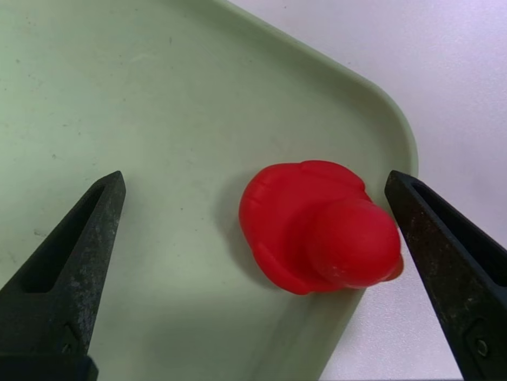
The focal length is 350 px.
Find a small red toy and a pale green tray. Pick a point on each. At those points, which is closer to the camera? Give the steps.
Small red toy: at (319, 232), depth ≈ 10.3 cm
Pale green tray: at (50, 92), depth ≈ 13.7 cm
Depths: 10.3 < 13.7
Answer: small red toy
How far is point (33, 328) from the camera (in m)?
0.065
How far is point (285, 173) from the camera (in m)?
0.117
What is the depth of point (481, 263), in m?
0.083
